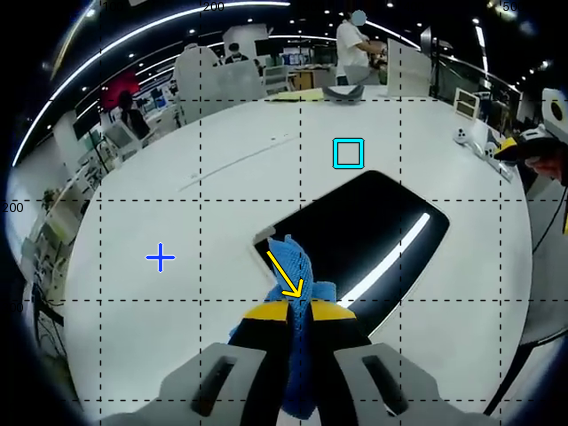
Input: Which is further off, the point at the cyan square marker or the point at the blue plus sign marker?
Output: That would be the point at the cyan square marker.
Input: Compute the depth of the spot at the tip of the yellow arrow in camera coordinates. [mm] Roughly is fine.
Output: I'd estimate 104 millimeters.
